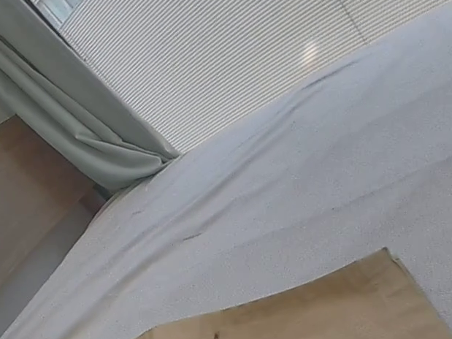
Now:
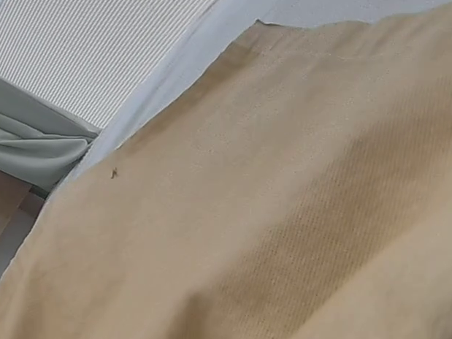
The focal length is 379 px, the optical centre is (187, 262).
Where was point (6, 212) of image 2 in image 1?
[66, 203]
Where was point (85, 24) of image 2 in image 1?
[190, 47]
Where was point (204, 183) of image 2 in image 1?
out of view
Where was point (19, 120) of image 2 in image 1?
[102, 121]
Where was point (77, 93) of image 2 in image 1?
[164, 108]
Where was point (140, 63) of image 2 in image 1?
[233, 100]
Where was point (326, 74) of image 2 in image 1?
out of view
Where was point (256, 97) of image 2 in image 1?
out of view
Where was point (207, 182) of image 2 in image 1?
out of view
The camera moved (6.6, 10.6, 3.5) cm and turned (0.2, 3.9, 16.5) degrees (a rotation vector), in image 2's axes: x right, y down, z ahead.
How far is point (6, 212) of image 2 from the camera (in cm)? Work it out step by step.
Match in image 1: (66, 203)
Lens distortion: too large to triangulate
Depth by eye: about 119.5 cm
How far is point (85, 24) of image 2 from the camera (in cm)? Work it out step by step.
Match in image 1: (190, 47)
Lens distortion: too large to triangulate
Depth by eye: about 100.8 cm
